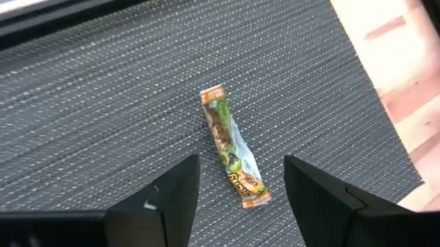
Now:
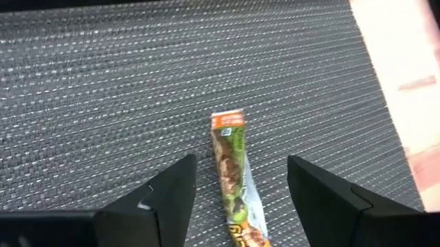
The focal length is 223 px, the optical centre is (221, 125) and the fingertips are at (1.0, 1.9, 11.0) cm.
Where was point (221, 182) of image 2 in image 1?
[216, 144]
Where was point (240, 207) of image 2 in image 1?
[234, 160]
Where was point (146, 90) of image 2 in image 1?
[144, 84]
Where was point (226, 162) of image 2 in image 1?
[216, 128]
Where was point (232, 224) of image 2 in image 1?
[230, 173]
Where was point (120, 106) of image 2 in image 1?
[126, 100]
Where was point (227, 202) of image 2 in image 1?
[223, 158]
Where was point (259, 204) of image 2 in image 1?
[251, 156]
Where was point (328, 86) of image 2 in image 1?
[299, 48]
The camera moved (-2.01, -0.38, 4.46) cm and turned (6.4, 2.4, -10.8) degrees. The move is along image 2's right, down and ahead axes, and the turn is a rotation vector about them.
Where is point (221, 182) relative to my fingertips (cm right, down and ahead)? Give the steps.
Same point in image 1: (216, 144)
Lens distortion: small
Corrected for the turn = (216, 144) rotated by (-6.4, -2.4, 10.8) degrees = (201, 167)
Shift in x = 201 - 221 = -20 px
Pixels from centre = 201 - 221 = -20 px
Depth = (focal length * move right - pixels from centre * move ahead) / shift = (223 * (-2.01) - (-20) * 4.46) / (-20) = (-448.23 - (-89.2)) / (-20) = -359.03 / (-20) = 18.0 cm
Right of the camera = (x - centre x) * depth / focal length = (221 - 221) * 18.0 / 223 = 0.0 cm
Down from the camera = (y - centre y) * depth / focal length = (182 - 125) * 18.0 / 223 = 4.6 cm
From the fingertips = (right, down, depth) - fingertips = (0.0, 4.6, 18.0) - (1.0, 1.9, 11.0) = (-1.0, 2.7, 7.0) cm
If I closed now, would that point be between the fingertips? no
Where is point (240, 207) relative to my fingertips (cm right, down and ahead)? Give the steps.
Same point in image 1: (234, 160)
Lens distortion: small
Corrected for the turn = (234, 160) rotated by (-6.4, -2.4, 10.8) degrees = (216, 187)
Shift in x = 216 - 240 = -24 px
Pixels from centre = 216 - 221 = -5 px
Depth = (focal length * move right - pixels from centre * move ahead) / shift = (223 * (-2.01) - (-5) * 4.46) / (-24) = (-448.23 - (-22.3)) / (-24) = -425.93 / (-24) = 17.7 cm
Right of the camera = (x - centre x) * depth / focal length = (240 - 221) * 17.7 / 223 = 1.5 cm
Down from the camera = (y - centre y) * depth / focal length = (207 - 125) * 17.7 / 223 = 6.5 cm
From the fingertips = (right, down, depth) - fingertips = (1.5, 6.5, 17.7) - (1.0, 1.9, 11.0) = (0.5, 4.6, 6.7) cm
If I closed now, would that point be between the fingertips? no
